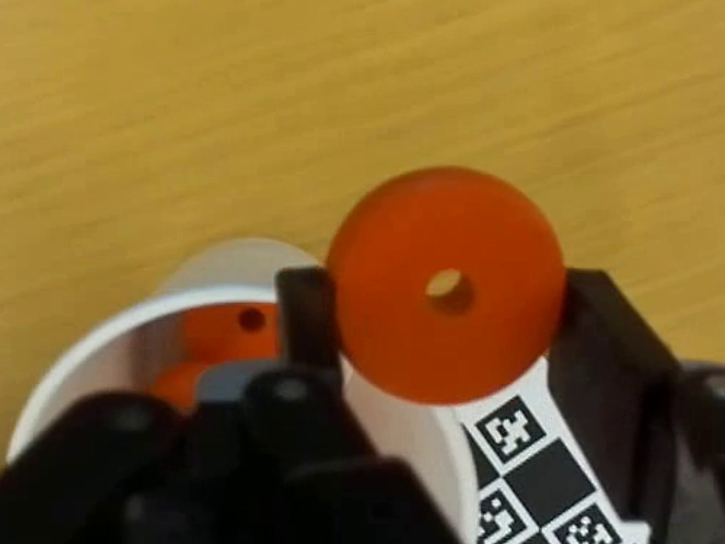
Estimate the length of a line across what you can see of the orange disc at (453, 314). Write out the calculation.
Real size ≈ 3.6 cm
Endpoints: (429, 170), (468, 401)
Apparent size = √((468 - 429)² + (401 - 170)²) = 234 px
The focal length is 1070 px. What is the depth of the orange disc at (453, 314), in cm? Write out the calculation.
Depth = focal length × real size / apparent size = 1070 × 3.6 / 234 = 16.5 cm
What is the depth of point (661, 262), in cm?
29.9
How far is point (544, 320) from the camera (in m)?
0.163
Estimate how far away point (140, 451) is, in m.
0.112
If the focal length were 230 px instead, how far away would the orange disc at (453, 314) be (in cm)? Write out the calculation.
Depth = focal length × real size / apparent size = 230 × 3.6 / 234 = 3.5 cm
